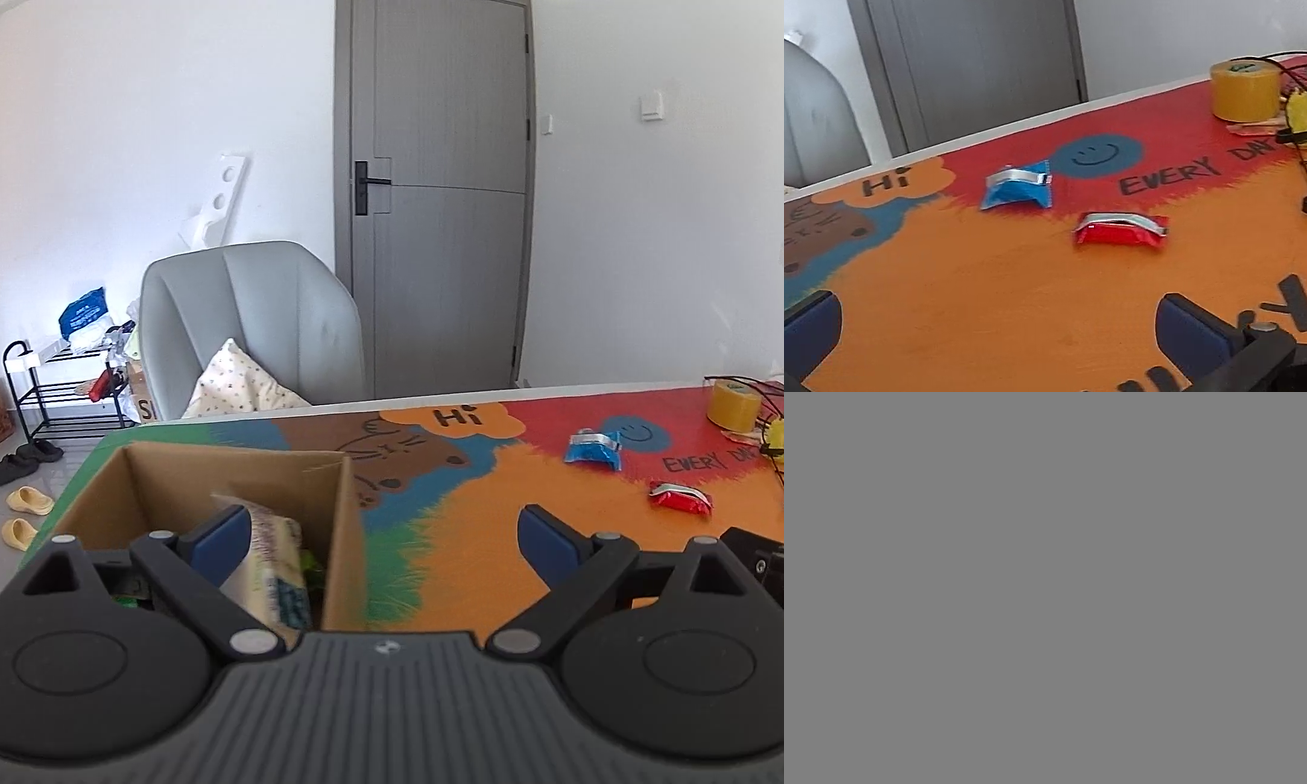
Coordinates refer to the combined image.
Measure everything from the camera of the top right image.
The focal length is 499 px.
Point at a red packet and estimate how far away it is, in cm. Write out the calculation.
Location: (1121, 229)
Opposite edges: (1076, 227), (1166, 232)
Size in the image = sqrt((1166 - 1076)^2 + (232 - 227)^2) = 90 px
Actual size: about 6.6 cm
Distance = focal length * actual size / size in the image = 499 * 6.6 / 90 = 36.6 cm
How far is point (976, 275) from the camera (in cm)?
35.4
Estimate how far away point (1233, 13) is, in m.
0.99
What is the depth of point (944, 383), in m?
0.27
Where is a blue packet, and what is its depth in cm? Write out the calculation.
Location: (1016, 184)
Opposite edges: (986, 185), (1051, 184)
Size in the image = sqrt((1051 - 986)^2 + (185 - 184)^2) = 65 px
Actual size: about 5.6 cm
Distance = focal length * actual size / size in the image = 499 * 5.6 / 65 = 43.0 cm
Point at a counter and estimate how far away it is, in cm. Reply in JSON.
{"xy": [982, 297], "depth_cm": 33.1}
